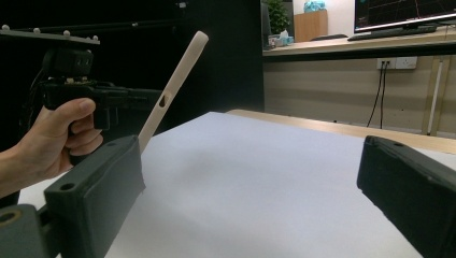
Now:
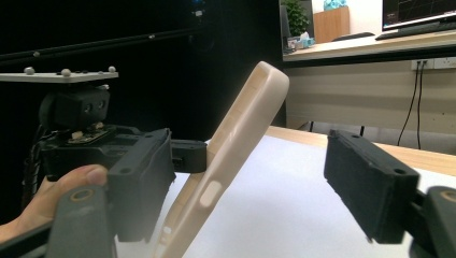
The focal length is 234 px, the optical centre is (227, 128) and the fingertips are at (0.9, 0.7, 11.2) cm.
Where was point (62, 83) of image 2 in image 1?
[63, 40]
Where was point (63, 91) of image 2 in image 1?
[63, 47]
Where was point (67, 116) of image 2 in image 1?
[64, 64]
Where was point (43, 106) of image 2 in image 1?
[46, 56]
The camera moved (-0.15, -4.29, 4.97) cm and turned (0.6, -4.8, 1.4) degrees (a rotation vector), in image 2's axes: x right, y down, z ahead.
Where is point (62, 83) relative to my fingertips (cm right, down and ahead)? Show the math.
Same point in image 1: (63, 40)
Lens distortion: small
Corrected for the turn = (63, 40) rotated by (-0.6, 4.8, -1.4) degrees = (89, 51)
Shift in y = 51 − 83 = -32 px
Pixels from centre = 51 − 128 = -77 px
Depth = (focal length × move down − pixels from centre × move ahead) ÷ shift = (234 × (-4.29) − (-77) × 4.97) ÷ (-32) = (-1003.86 − (-382.69)) ÷ (-32) = -621.17 ÷ (-32) = 19.4 cm
Right of the camera = (x − centre x) × depth ÷ focal length = (62 − 227) × 19.4 ÷ 234 = -13.7 cm
Down from the camera = (y − centre y) × depth ÷ focal length = (83 − 128) × 19.4 ÷ 234 = -3.7 cm
From the fingertips = (right, down, depth) − fingertips = (-13.7, -3.7, 19.4) − (0.9, 0.7, 11.2) = (-14.6, -4.4, 8.2) cm
Between the fingers? no
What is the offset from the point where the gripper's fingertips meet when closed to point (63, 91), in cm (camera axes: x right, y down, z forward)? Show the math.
Same point in image 1: (63, 47)
Lens distortion: small
Corrected for the turn = (63, 47) rotated by (-0.6, 4.8, -1.4) degrees = (89, 57)
Shift in y = 57 − 91 = -34 px
Pixels from centre = 57 − 128 = -71 px
Depth = (focal length × move down − pixels from centre × move ahead) ÷ shift = (234 × (-4.29) − (-71) × 4.97) ÷ (-34) = (-1003.86 − (-352.87)) ÷ (-34) = -650.99 ÷ (-34) = 19.1 cm
Right of the camera = (x − centre x) × depth ÷ focal length = (63 − 227) × 19.1 ÷ 234 = -13.4 cm
Down from the camera = (y − centre y) × depth ÷ focal length = (91 − 128) × 19.1 ÷ 234 = -3.0 cm
From the fingertips = (right, down, depth) − fingertips = (-13.4, -3.0, 19.1) − (0.9, 0.7, 11.2) = (-14.3, -3.7, 7.9) cm
Between the fingers? no
